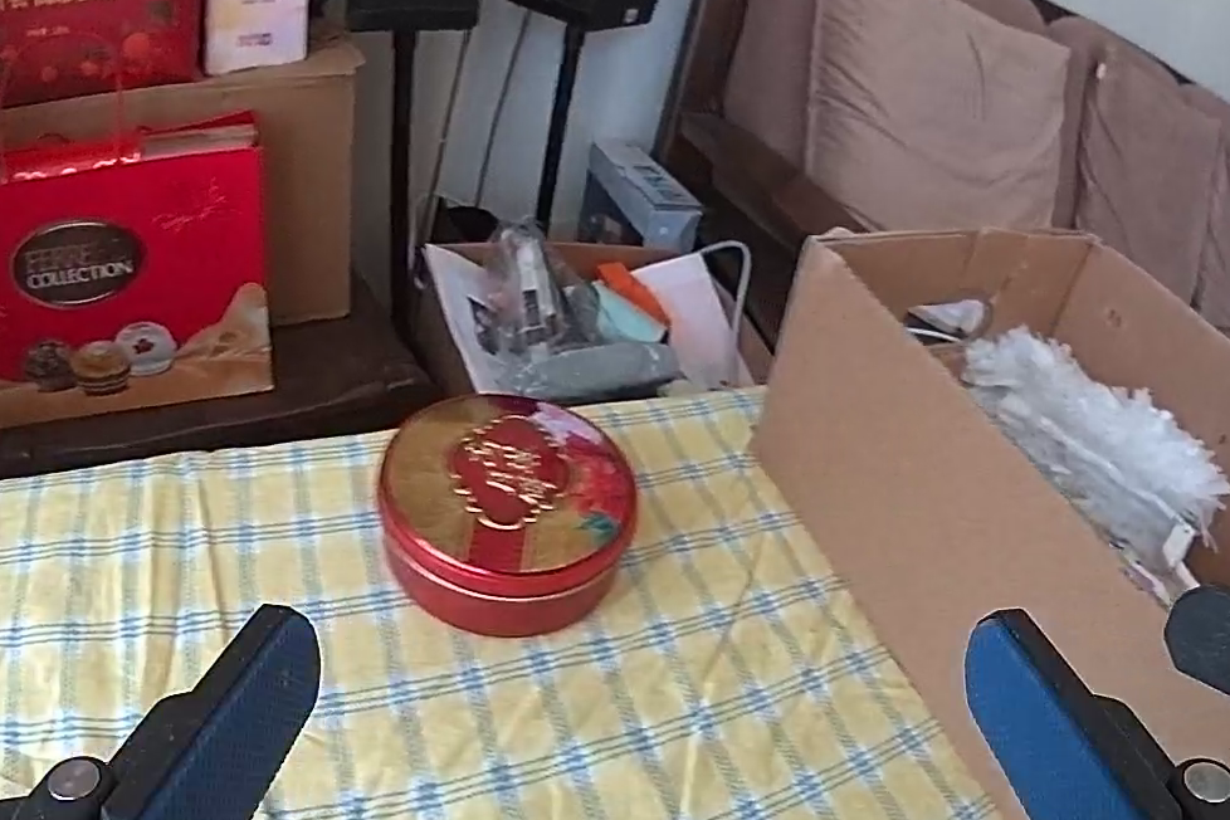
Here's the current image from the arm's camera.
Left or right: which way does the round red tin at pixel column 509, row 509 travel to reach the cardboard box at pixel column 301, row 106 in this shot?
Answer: Left.
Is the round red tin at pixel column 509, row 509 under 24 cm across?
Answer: Yes.
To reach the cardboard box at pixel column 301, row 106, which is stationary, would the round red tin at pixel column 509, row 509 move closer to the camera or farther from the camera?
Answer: Farther.
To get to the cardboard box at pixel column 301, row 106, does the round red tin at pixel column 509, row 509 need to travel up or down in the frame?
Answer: Up.
